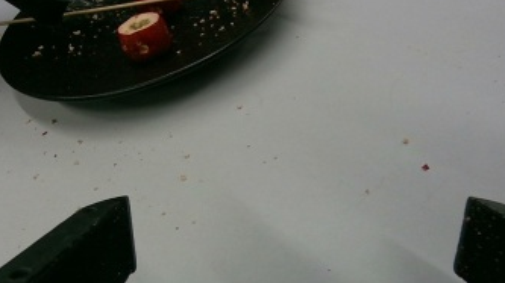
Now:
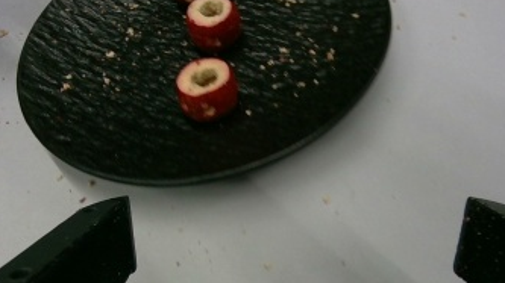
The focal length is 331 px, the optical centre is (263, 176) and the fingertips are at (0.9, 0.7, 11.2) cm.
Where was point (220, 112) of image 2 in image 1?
[153, 50]
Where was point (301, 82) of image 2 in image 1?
[221, 26]
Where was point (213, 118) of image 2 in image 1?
[148, 56]
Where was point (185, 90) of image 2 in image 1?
[123, 31]
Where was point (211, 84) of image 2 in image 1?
[144, 26]
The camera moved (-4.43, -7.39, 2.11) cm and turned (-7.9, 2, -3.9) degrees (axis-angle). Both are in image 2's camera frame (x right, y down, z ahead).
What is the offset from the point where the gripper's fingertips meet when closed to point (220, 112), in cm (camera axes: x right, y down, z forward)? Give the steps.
Same point in image 1: (153, 50)
Lens distortion: small
With the camera's turn undone = (153, 50) rotated by (7.9, -2, 3.9) degrees = (143, -16)
Shift in y = -16 - 112 = -128 px
Pixels from centre = -16 - 176 = -192 px
Depth = (focal length * move down - pixels from centre * move ahead) / shift = (331 * (-7.39) - (-192) * 2.11) / (-128) = (-2446.09 - (-405.12)) / (-128) = -2040.97 / (-128) = 15.9 cm
Right of the camera = (x - centre x) * depth / focal length = (220 - 263) * 15.9 / 331 = -2.1 cm
Down from the camera = (y - centre y) * depth / focal length = (112 - 176) * 15.9 / 331 = -3.1 cm
From the fingertips = (right, down, depth) - fingertips = (-2.1, -3.1, 15.9) - (0.9, 0.7, 11.2) = (-3.0, -3.8, 4.7) cm
Between the fingers? no
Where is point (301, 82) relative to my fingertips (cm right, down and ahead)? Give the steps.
Same point in image 1: (221, 26)
Lens distortion: small
With the camera's turn undone = (221, 26) rotated by (7.9, -2, 3.9) degrees = (218, -37)
Shift in y = -37 - 82 = -119 px
Pixels from centre = -37 - 176 = -213 px
Depth = (focal length * move down - pixels from centre * move ahead) / shift = (331 * (-7.39) - (-213) * 2.11) / (-119) = (-2446.09 - (-449.43)) / (-119) = -1996.66 / (-119) = 16.8 cm
Right of the camera = (x - centre x) * depth / focal length = (301 - 263) * 16.8 / 331 = 1.9 cm
Down from the camera = (y - centre y) * depth / focal length = (82 - 176) * 16.8 / 331 = -4.8 cm
From the fingertips = (right, down, depth) - fingertips = (1.9, -4.8, 16.8) - (0.9, 0.7, 11.2) = (1.0, -5.5, 5.6) cm
Between the fingers? no
